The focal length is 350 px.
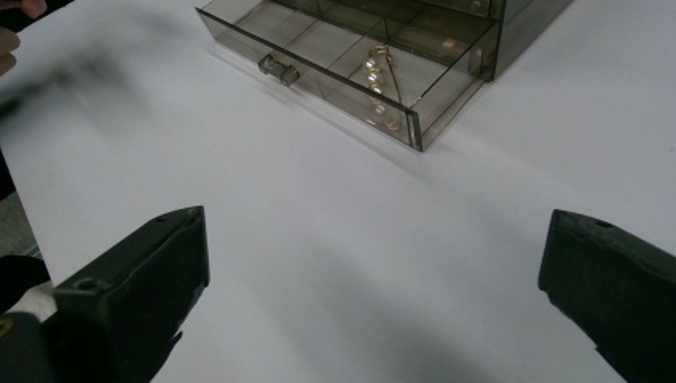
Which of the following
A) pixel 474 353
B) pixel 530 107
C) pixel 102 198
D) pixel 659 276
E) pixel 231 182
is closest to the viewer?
pixel 659 276

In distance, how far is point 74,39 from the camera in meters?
0.403

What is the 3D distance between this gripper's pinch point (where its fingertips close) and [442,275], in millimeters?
59

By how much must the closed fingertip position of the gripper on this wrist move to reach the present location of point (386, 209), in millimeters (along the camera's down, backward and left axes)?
(3, -61, -16)

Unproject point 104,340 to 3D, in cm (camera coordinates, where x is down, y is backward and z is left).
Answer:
(2.4, -5.4, 3.7)

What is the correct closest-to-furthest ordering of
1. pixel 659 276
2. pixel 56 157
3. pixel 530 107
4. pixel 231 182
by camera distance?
pixel 659 276 → pixel 530 107 → pixel 231 182 → pixel 56 157

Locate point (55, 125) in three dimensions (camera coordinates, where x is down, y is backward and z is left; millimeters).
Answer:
(-58, -303, 249)

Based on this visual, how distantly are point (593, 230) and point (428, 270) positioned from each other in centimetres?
8.4

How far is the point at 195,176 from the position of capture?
8.73 inches

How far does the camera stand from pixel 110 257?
0.206 feet

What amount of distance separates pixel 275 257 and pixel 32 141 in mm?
274

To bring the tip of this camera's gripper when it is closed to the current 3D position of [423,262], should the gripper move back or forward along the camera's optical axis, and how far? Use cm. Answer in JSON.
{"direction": "forward", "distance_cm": 4.2}

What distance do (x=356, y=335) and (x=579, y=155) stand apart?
0.134m

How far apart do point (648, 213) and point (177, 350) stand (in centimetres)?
21.4

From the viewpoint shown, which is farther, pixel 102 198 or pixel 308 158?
pixel 102 198

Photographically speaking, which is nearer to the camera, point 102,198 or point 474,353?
point 474,353

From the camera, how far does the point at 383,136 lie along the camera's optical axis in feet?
0.657

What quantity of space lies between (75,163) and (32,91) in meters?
0.163

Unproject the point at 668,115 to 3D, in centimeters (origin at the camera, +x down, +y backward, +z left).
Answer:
(-3.6, -16.4, -15.8)

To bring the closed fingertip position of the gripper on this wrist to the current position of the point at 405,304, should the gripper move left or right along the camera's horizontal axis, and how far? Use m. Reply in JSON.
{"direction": "right", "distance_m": 0.020}

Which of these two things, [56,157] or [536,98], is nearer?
[536,98]

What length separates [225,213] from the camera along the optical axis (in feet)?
0.652

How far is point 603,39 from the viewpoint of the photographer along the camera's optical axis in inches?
7.95

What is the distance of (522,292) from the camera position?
13.7 cm

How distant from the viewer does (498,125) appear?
18.6 centimetres

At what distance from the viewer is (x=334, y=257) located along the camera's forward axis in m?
0.166

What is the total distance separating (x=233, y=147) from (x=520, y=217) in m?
0.172
